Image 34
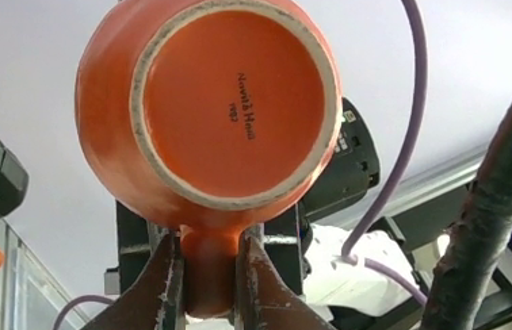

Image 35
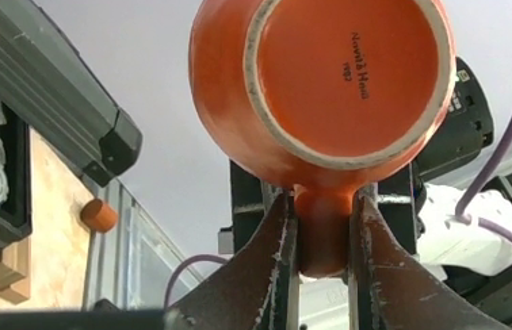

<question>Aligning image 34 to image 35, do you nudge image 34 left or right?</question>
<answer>Right.</answer>
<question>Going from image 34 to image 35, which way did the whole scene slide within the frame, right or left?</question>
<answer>Right.</answer>
